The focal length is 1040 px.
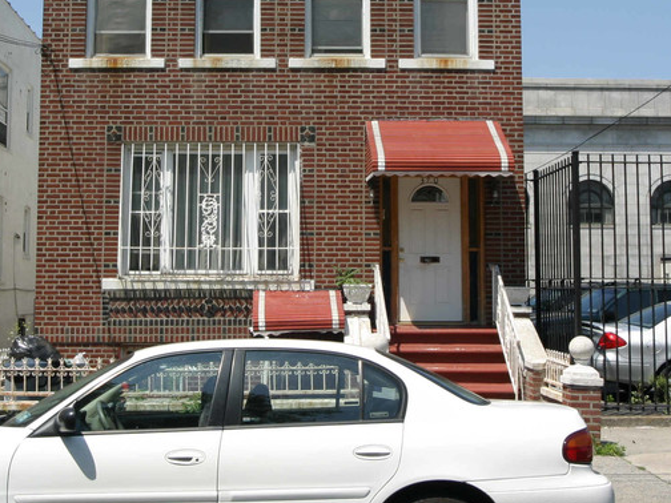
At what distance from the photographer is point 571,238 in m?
12.2

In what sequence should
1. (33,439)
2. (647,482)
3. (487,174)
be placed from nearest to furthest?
(33,439)
(647,482)
(487,174)

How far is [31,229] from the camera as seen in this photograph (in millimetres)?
25529

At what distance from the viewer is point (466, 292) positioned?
1404 cm

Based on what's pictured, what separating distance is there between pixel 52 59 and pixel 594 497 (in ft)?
33.1

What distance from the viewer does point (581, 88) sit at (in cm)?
3223

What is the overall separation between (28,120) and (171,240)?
42.6ft

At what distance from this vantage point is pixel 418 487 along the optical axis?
588 cm

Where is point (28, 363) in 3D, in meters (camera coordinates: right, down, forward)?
(-3.26, 1.19, 11.03)

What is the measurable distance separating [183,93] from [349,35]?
241 cm

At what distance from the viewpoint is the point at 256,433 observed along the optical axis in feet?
19.1

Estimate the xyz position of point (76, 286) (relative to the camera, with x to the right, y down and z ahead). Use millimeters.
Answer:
(-3389, 460, 13542)

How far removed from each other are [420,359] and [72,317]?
4526 mm

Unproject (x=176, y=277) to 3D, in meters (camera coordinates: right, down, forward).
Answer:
(-2.08, 0.34, 13.55)

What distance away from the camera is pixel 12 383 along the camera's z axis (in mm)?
10989

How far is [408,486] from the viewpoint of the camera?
583cm

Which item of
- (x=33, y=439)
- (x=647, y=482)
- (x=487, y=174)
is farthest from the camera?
(x=487, y=174)

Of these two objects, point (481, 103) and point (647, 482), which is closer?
point (647, 482)

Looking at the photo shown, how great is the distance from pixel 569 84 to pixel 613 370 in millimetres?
20096

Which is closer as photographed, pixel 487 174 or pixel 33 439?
pixel 33 439

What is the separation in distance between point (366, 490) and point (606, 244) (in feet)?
80.4

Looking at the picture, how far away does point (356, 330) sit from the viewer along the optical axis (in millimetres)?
12350
